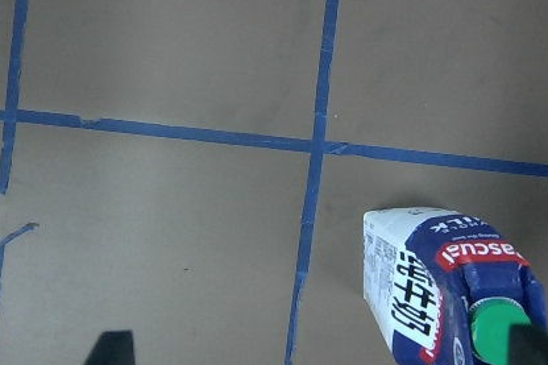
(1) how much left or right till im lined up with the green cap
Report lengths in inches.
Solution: 3.9 in to the right
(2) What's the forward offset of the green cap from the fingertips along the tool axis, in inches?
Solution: around 5.5 in
